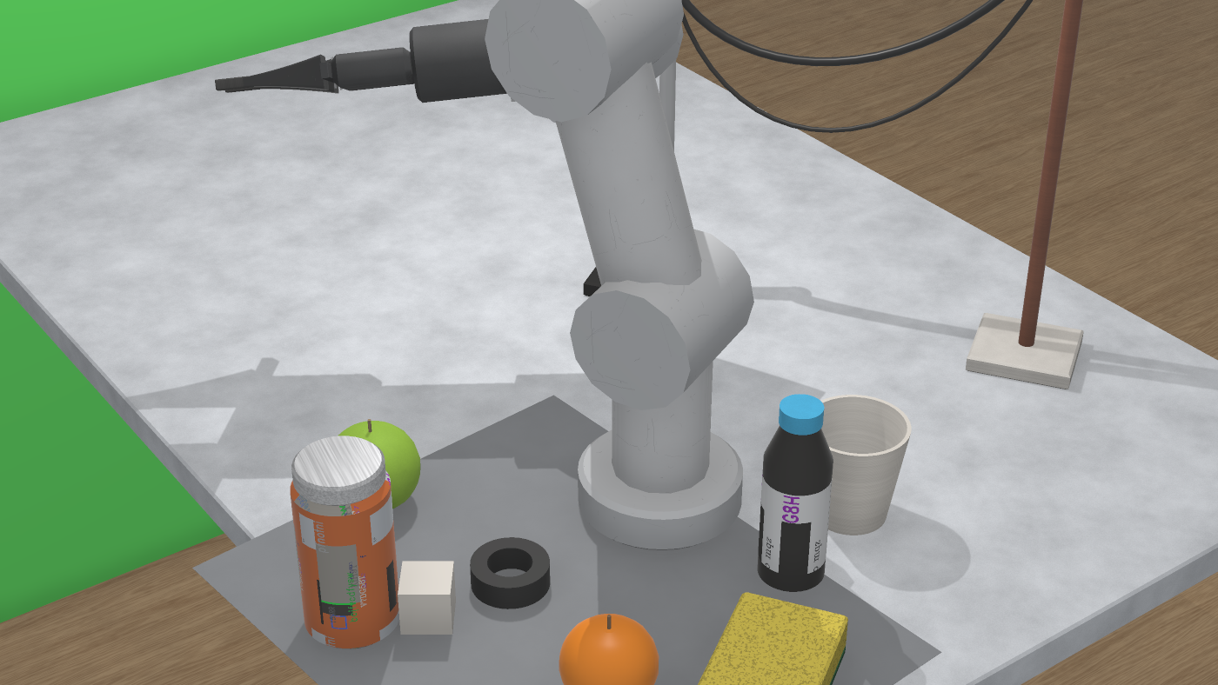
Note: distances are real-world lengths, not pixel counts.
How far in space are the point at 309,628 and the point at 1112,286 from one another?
190.0cm

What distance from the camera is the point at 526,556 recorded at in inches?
53.31

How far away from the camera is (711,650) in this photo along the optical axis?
129.3 centimetres

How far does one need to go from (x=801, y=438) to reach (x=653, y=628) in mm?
166

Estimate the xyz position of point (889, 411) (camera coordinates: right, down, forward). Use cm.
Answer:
(20.5, 5.1, 140.0)

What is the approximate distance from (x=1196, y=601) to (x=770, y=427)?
993mm

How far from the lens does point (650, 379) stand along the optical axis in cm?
131.0

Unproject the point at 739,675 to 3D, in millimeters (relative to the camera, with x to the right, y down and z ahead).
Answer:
(84, 214, 1227)

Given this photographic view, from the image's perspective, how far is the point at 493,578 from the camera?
1.327 meters

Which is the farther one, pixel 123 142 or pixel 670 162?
pixel 123 142

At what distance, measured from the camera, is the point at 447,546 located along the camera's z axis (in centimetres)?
138.8

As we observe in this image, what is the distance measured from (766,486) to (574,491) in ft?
0.617

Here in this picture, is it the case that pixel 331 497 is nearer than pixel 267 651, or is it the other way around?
pixel 331 497

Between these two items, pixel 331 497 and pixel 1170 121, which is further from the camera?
pixel 1170 121

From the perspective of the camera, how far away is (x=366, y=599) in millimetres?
1268

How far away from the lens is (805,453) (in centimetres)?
128.8

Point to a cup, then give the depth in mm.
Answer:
[863,474], 1358 mm

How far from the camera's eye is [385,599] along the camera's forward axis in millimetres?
1281
